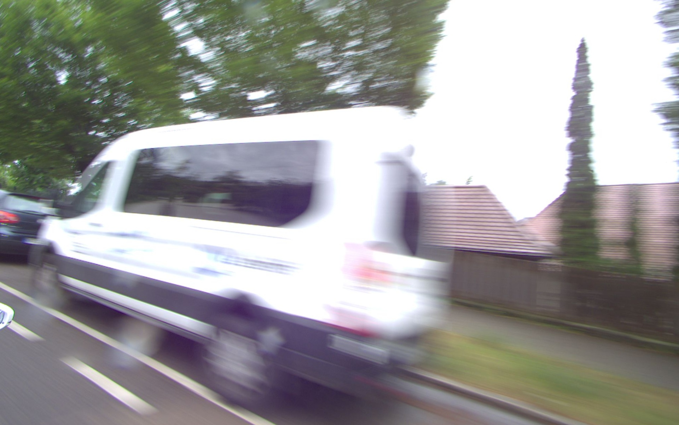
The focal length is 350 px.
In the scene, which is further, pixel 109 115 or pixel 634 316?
pixel 109 115

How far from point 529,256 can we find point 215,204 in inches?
284

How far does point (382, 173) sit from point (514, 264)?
23.2ft

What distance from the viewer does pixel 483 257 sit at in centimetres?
798

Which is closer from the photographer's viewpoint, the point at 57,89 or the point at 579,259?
the point at 579,259

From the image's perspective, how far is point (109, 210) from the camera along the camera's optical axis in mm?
4222

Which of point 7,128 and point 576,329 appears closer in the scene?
point 576,329

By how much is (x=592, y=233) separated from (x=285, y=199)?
25.0ft

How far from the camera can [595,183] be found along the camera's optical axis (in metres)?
7.27

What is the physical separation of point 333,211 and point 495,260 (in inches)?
256

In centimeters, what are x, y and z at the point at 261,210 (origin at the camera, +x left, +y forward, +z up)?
(63, 275, 9)

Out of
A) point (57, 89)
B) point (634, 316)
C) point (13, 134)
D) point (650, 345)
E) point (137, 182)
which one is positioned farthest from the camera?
point (13, 134)

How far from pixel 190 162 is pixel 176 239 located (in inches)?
31.5

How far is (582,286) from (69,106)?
12293mm

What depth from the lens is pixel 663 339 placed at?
6.38 metres

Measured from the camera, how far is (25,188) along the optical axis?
835 inches

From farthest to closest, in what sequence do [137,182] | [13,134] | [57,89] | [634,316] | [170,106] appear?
[13,134]
[57,89]
[634,316]
[170,106]
[137,182]

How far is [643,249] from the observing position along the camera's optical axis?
22.7 feet

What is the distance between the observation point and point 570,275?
282 inches

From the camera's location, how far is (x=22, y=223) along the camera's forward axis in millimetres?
6619

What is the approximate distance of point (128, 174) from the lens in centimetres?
420

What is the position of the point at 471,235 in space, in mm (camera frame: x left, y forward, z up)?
(-3460, 9258, -337)

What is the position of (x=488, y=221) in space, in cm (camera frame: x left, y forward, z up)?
(-400, 946, 0)
